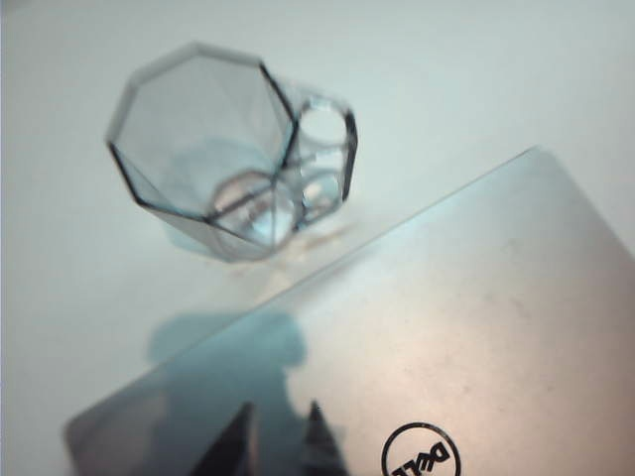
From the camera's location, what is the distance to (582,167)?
0.29 m

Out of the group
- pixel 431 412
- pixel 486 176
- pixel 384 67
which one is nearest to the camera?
pixel 431 412

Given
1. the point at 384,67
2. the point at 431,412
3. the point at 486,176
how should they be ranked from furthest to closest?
1. the point at 384,67
2. the point at 486,176
3. the point at 431,412

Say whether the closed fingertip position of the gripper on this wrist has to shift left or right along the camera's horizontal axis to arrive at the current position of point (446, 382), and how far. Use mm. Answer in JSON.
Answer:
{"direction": "right", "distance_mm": 74}

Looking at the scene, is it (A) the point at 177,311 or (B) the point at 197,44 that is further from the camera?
(B) the point at 197,44

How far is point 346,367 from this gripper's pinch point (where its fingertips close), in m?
0.16

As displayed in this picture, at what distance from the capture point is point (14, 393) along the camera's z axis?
0.28 m

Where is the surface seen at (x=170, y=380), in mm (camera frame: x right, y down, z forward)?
(-87, 79, 252)

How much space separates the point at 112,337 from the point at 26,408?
65 mm

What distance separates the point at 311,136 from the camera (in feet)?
1.02

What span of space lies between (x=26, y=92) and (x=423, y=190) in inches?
11.68

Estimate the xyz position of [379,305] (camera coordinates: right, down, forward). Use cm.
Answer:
(3.0, 3.8, 25.5)

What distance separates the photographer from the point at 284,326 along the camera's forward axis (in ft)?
0.84

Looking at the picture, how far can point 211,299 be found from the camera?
0.28 m

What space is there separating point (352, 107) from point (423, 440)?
0.21m

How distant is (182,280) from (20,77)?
20.5 cm

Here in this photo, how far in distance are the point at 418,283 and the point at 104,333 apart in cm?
19.6

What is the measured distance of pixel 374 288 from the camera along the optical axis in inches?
10.14

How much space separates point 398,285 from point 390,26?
0.20 m

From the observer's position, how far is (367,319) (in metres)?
0.25

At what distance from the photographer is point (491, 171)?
0.27m

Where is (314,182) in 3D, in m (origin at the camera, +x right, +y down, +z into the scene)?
(-0.008, -0.038, 0.301)

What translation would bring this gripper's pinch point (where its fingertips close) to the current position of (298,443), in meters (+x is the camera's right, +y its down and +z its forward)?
(-0.005, 0.070, 0.144)

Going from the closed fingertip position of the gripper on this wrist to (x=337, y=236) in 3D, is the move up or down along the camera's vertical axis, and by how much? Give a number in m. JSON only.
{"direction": "up", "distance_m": 0.040}

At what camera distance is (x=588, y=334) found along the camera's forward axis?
9.63 inches

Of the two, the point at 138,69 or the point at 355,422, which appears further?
the point at 138,69
